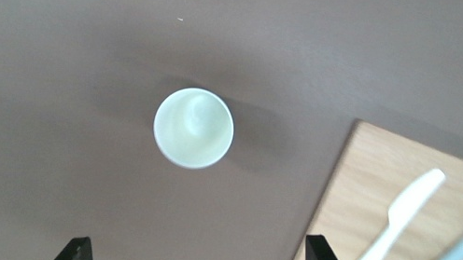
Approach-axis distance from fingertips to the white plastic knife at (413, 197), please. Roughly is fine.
9 in
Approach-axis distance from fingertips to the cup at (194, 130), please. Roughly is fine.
10 in
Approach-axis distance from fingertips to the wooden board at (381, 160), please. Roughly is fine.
9 in
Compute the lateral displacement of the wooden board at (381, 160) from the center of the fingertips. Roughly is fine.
7 in right
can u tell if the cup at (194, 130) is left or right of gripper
left
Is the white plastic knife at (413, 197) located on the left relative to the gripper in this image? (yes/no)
no
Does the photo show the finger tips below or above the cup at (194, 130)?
below
